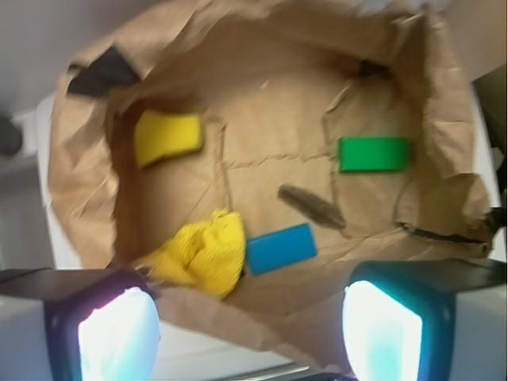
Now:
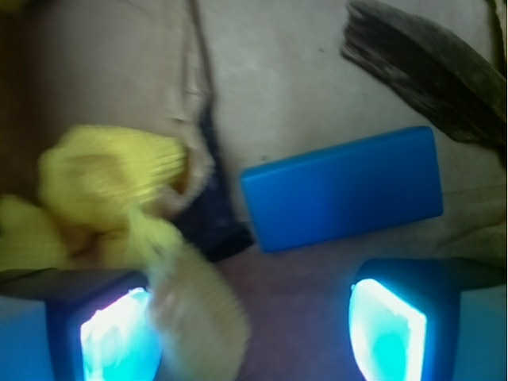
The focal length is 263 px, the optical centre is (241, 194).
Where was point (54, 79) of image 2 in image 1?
[159, 200]
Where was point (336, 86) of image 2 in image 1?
[277, 209]
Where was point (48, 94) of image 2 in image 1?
[154, 206]
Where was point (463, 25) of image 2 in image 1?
[320, 187]
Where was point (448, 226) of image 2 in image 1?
[324, 260]
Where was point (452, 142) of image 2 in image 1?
[320, 228]
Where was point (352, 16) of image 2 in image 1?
[280, 189]
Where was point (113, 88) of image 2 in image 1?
[189, 206]
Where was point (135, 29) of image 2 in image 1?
[201, 185]
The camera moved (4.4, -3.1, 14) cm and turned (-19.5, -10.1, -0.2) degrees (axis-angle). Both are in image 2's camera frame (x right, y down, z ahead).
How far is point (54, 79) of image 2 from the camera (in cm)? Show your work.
In image 1: (159, 200)
Lens distortion: too large to triangulate
Depth ~ 10.1 cm
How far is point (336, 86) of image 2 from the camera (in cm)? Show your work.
In image 1: (277, 209)
Lens distortion: small
With the camera's turn undone = (277, 209) rotated by (19.5, 10.1, 0.2) degrees = (329, 116)
Disparity in y = 116 - 86 = 30 px
Pixels from centre = 116 - 194 = -78 px
Depth = (focal length * move down - pixels from centre * move ahead) / disparity = (263 * (-3.1) - (-78) * 14) / 30 = (-815.3 - (-1092)) / 30 = 276.7 / 30 = 9.2 cm
